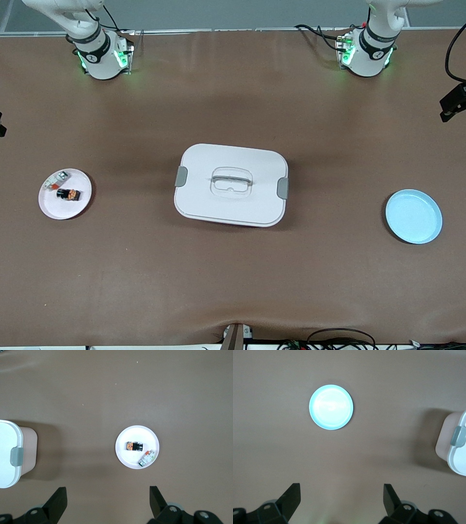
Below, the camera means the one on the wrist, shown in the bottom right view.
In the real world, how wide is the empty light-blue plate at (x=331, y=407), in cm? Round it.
About 19 cm.
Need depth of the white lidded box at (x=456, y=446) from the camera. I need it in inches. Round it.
About 17 in.
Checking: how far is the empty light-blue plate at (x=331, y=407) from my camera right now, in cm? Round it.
About 60 cm.
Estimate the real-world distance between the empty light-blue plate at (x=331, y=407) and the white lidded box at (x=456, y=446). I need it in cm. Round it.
About 47 cm.
